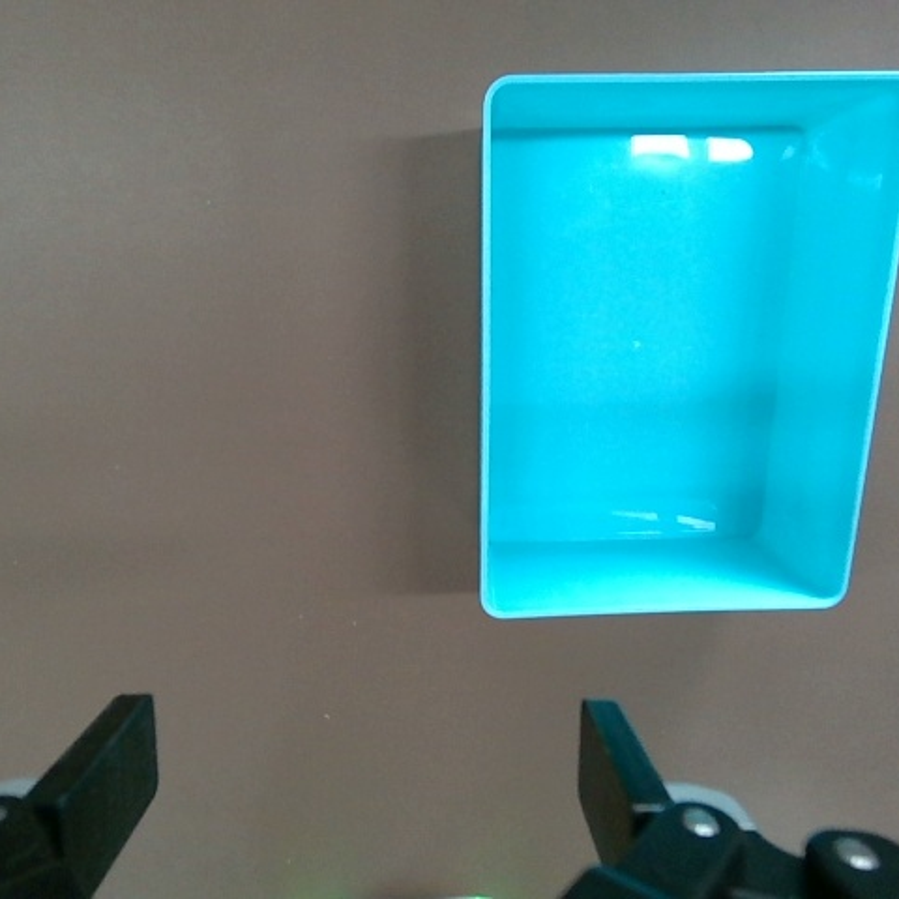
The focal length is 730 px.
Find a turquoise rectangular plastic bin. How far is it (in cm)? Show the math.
Location: (693, 229)
Opposite edges: (484, 343), (883, 345)
Size in the image = √((883 - 484)² + (345 - 343)²) = 399 px
Actual size ≈ 24.8 cm
Depth = focal length · actual size / size in the image = 730 · 24.8 / 399 = 45.4 cm
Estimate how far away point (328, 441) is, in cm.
53.6
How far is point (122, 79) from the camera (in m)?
0.466
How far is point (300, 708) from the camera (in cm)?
59.8
